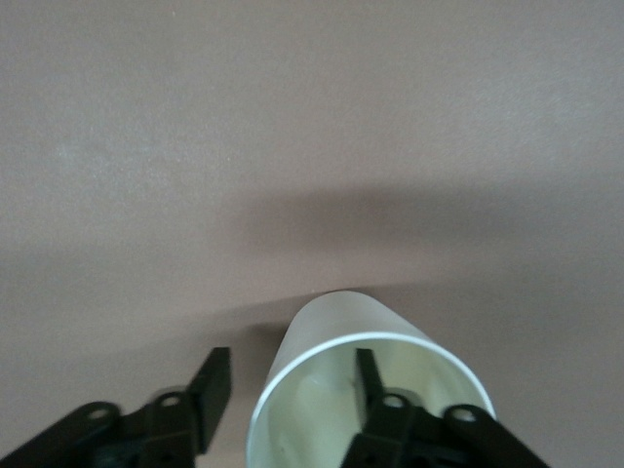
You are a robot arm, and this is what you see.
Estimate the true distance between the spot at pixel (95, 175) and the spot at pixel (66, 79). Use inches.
1.8
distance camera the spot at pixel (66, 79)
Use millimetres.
171
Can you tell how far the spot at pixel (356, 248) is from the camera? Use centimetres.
18.9
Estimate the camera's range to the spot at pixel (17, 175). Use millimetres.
175
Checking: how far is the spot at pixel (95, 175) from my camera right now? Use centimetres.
17.7
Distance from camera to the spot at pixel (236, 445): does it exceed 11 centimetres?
yes
